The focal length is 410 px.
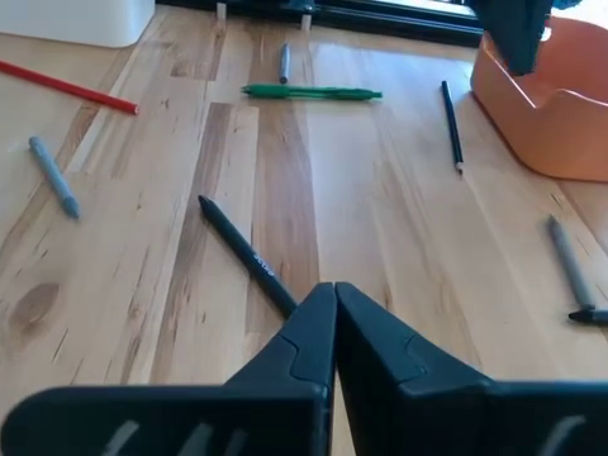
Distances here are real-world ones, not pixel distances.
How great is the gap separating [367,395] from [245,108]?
33.5 cm

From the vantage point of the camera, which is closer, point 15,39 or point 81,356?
point 81,356

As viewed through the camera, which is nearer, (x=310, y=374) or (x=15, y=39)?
(x=310, y=374)

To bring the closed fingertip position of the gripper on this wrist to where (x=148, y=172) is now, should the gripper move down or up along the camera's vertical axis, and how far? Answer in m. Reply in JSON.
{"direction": "up", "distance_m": 0.058}

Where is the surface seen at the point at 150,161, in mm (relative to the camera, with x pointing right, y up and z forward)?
(-114, 49, 302)

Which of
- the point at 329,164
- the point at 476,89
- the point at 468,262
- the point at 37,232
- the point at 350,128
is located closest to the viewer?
the point at 37,232

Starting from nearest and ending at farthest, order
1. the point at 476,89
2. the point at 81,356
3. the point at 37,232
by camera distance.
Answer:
the point at 81,356 → the point at 37,232 → the point at 476,89

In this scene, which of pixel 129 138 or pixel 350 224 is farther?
pixel 129 138

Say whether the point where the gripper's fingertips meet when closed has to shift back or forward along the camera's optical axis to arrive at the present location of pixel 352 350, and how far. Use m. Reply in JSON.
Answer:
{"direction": "back", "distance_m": 0.027}

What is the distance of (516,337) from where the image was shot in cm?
24.3

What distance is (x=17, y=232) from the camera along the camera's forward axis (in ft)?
0.785

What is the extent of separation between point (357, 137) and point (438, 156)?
0.242ft

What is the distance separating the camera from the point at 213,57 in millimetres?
430

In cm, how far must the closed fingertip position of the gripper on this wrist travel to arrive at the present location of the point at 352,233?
17.6

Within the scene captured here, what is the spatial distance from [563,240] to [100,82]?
0.408 m

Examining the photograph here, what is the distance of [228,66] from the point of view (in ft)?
1.385

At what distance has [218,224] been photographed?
0.262 meters

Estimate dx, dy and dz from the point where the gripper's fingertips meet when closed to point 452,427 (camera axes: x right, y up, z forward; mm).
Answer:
(6, -2, -67)

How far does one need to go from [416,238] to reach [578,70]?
340 mm

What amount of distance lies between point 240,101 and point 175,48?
119 mm

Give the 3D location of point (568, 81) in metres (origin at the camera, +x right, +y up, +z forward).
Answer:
(0.303, 0.168, 0.470)

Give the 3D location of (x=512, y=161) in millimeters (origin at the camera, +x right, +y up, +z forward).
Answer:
(192, 61, 379)

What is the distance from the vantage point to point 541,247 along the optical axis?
0.992 feet

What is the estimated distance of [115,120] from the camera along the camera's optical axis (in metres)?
0.330

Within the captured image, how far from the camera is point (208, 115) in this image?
0.355 metres

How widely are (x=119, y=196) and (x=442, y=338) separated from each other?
0.729ft

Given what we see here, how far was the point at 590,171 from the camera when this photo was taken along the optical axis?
1.179 ft
